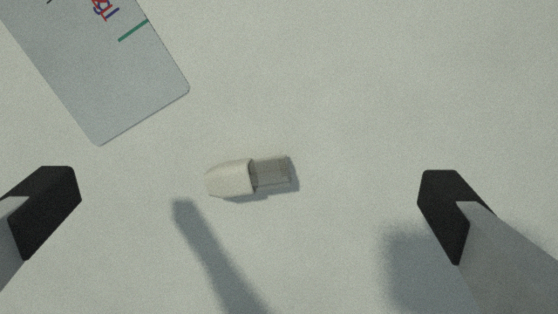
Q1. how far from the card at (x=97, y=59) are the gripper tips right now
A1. It's 8.8 centimetres.

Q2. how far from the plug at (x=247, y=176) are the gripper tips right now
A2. It's 3.4 centimetres.

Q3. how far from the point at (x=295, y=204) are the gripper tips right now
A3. It's 5.3 centimetres.

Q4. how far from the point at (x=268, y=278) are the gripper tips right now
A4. It's 8.2 centimetres.

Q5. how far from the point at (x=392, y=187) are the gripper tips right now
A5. It's 7.0 centimetres.

